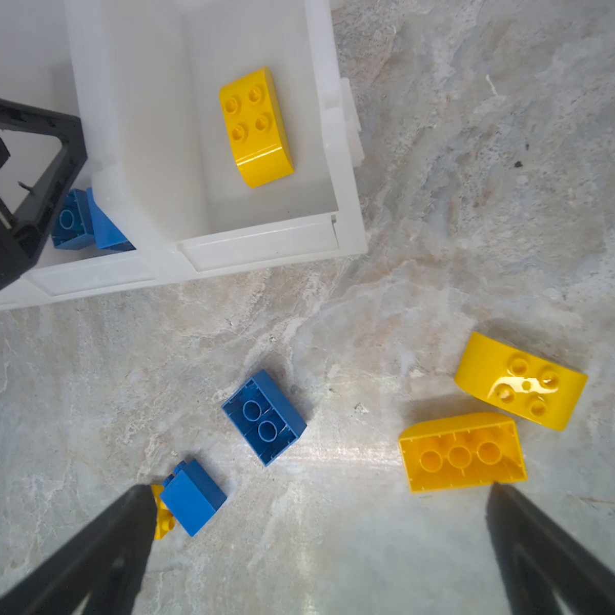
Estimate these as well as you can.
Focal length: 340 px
### If the picture were reflected across its vertical centre line, is the small yellow plastic brick located at column 516, row 381 then to the left or right of the yellow lego located at column 250, row 105?
Left

### Sliding the yellow lego located at column 250, row 105 away from the small yellow plastic brick located at column 516, row 381? Push it left or right, as the camera sees it?
Left

### Were the photo printed and hung upside down on a wall, which of the small yellow plastic brick located at column 516, row 381 or the yellow lego located at column 250, row 105 would be seen nearer the floor?
The yellow lego

